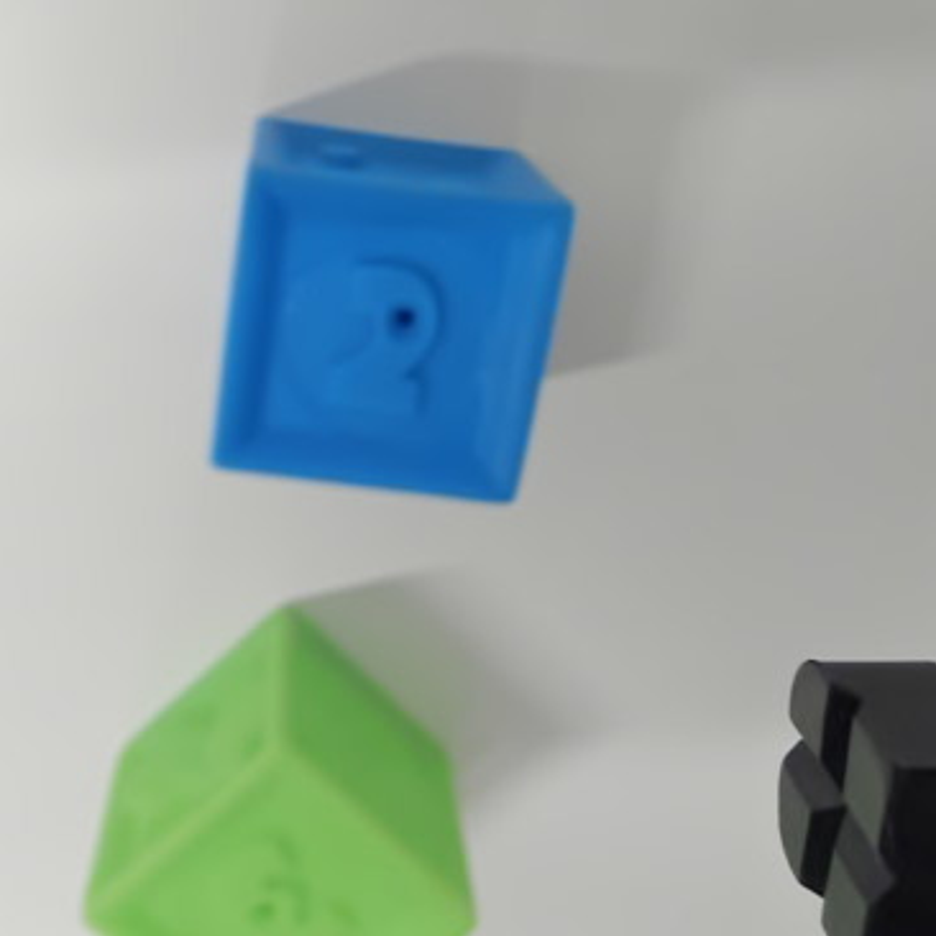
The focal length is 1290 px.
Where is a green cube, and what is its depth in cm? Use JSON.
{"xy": [285, 804], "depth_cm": 24.5}
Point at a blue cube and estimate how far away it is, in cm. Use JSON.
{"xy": [397, 259], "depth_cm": 21.4}
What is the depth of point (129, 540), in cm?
28.4
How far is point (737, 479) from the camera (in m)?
0.28
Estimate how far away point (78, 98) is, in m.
0.26
